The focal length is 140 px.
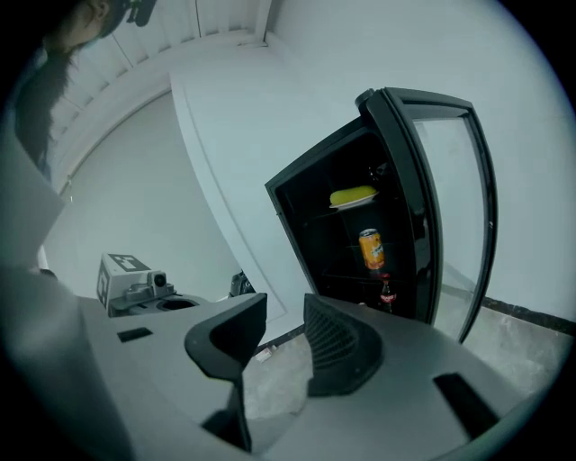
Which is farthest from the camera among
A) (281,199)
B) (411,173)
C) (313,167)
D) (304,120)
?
(304,120)

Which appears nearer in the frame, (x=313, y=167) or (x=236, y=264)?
(x=313, y=167)

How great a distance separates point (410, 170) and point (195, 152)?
1.028m

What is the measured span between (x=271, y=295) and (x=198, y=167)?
0.972 m

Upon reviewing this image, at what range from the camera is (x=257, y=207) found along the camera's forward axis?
0.822 meters

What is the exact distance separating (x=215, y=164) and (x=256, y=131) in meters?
0.346

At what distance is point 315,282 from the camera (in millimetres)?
479

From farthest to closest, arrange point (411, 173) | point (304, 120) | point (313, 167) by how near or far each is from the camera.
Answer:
point (304, 120)
point (313, 167)
point (411, 173)

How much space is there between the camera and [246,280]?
2.919 ft

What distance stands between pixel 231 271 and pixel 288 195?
2.824 feet

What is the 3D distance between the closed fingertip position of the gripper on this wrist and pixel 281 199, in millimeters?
361

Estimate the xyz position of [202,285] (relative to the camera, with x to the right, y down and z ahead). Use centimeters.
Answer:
(-72.2, 47.1, 97.1)

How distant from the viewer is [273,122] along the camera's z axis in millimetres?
796

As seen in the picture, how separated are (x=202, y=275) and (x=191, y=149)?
3.068 feet

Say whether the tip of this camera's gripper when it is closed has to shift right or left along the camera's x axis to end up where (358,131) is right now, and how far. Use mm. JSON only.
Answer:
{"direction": "right", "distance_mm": 132}

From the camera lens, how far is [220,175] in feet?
2.468

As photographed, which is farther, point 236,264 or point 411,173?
point 236,264

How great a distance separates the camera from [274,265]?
2.864ft

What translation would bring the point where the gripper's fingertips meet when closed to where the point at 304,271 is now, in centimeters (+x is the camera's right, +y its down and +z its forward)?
(6.5, 10.3, 38.1)

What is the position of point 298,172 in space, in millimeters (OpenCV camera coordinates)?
(24, -144, 331)

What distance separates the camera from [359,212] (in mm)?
538

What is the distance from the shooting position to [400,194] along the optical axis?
0.182 metres

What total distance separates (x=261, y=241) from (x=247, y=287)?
13.78 inches

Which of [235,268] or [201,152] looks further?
[235,268]

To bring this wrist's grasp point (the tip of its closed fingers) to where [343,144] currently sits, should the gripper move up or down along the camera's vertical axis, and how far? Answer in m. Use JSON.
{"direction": "up", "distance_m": 0.217}

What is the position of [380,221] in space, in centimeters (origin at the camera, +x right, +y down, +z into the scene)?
(35.3, -2.8, 47.0)

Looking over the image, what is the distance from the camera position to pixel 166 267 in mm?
875
